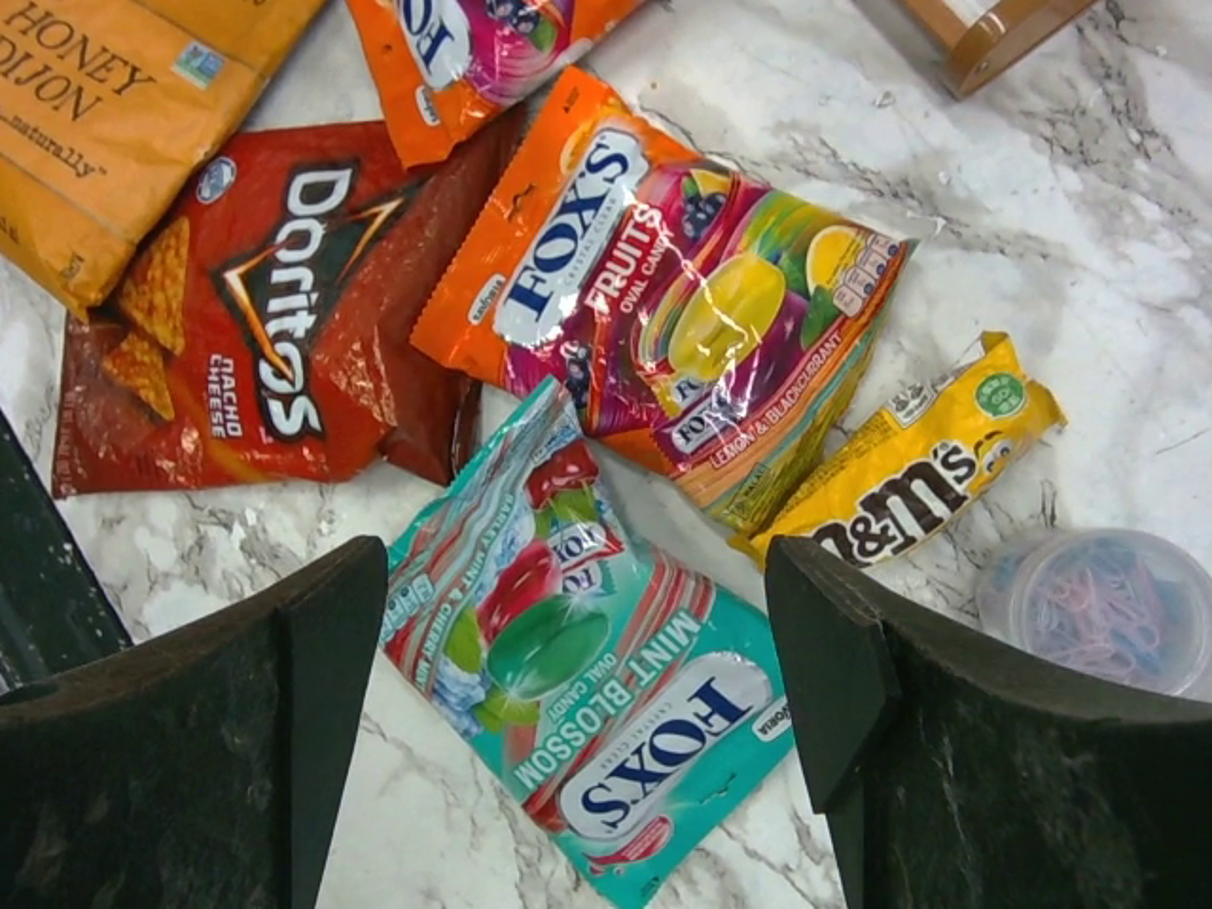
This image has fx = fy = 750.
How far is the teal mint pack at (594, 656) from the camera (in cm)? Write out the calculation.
True size ≈ 16.5 cm
Edge pixels: (447, 490), (730, 809)
Apparent size = √((730 - 447)² + (809 - 490)²) = 426 px
Depth = focal length · true size / apparent size = 750 · 16.5 / 426 = 29.0 cm
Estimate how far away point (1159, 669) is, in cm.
23.5
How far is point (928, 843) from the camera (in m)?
0.08
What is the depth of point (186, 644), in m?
0.09
